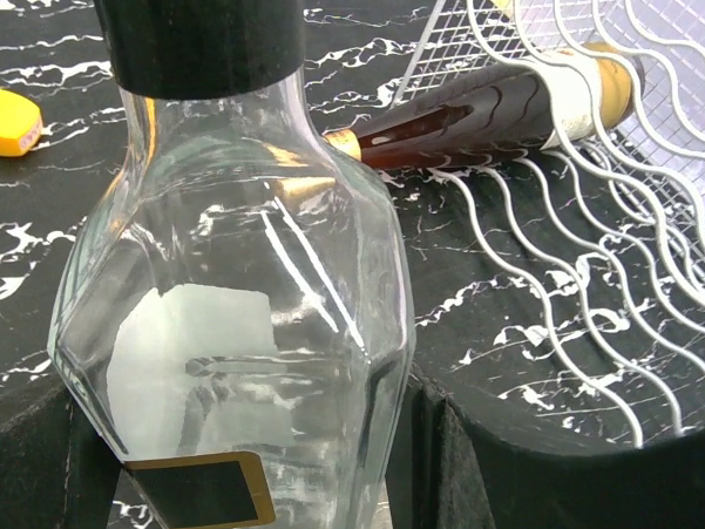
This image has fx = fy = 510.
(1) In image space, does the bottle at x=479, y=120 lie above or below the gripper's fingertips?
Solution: above
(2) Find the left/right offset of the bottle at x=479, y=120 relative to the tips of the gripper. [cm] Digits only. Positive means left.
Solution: -15.1
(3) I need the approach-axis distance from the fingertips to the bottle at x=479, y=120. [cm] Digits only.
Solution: 24.2
